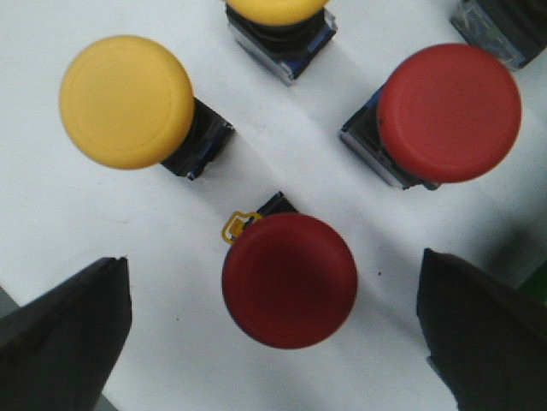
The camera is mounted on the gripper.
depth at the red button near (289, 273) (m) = 0.116
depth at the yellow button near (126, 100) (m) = 0.117
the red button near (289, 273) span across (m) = 0.038
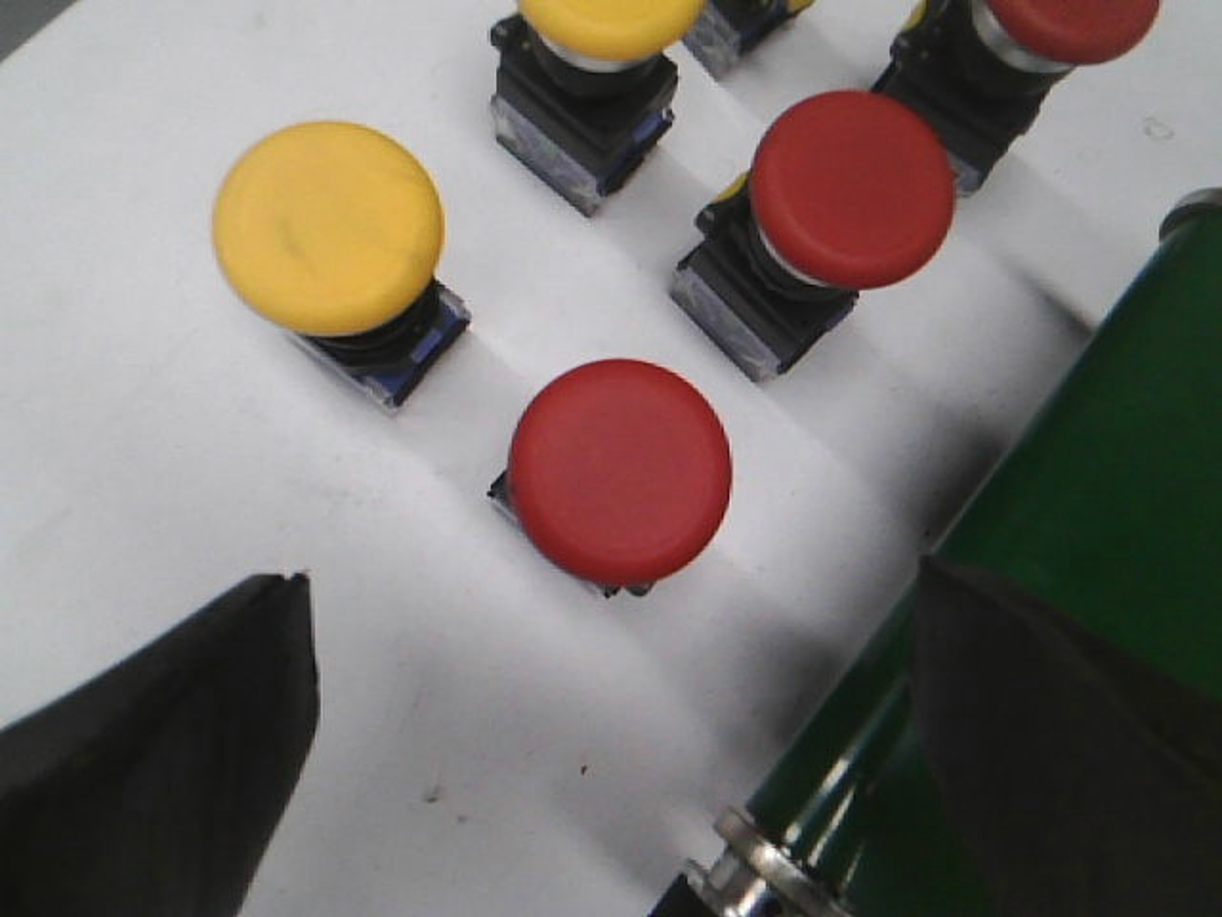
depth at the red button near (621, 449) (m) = 0.156
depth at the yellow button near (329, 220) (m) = 0.159
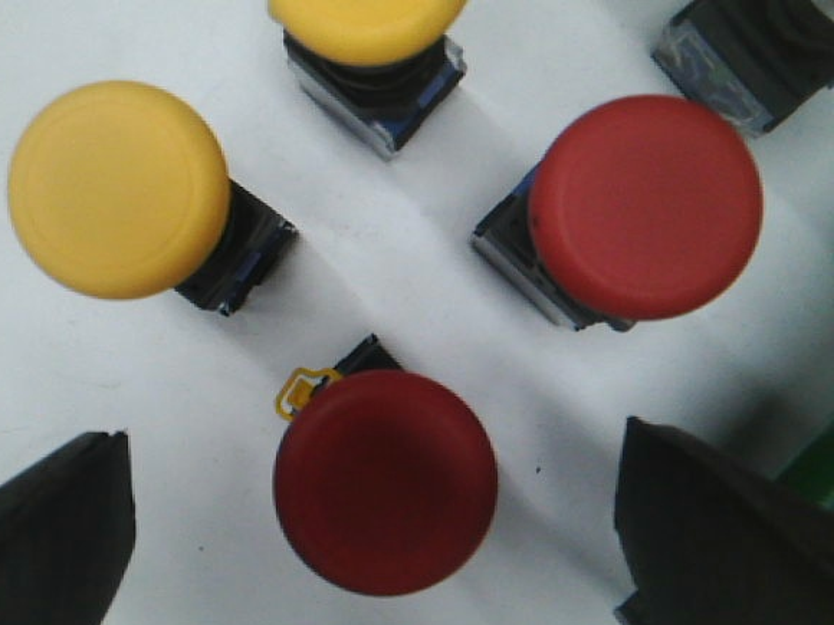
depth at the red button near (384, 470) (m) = 0.119
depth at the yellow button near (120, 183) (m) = 0.120
